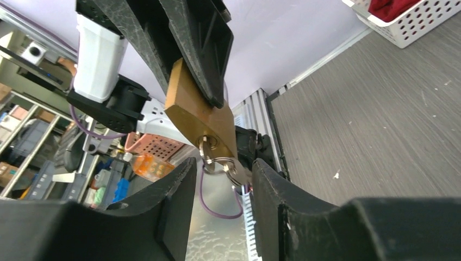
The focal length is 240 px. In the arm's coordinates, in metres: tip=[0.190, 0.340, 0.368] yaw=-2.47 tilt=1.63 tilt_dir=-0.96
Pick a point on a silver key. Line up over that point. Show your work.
Silver key: pixel (209, 161)
Going straight down, the gripper lands at: (222, 161)
Offset right in the image ≈ -0.003 m
Offset up in the image ≈ -0.003 m
Image right, in the arm's axes = (cos(yaw), sin(yaw)) = (cos(-2.47), sin(-2.47)) = (-0.783, -0.622)
Image up, in the arm's axes = (-sin(yaw), cos(yaw)) = (0.622, -0.783)
Move = offset right × image right + offset up × image up = -0.003 × (-0.783, -0.622) + (-0.003) × (0.622, -0.783) = (0.000, 0.004) m
Goal = tip + move = (0.190, 0.340) + (0.000, 0.004) = (0.190, 0.344) m
Length of the move = √(0.000² + 0.004²) = 0.004 m
Already lined up (within 0.02 m)? 0.004 < 0.02, so yes
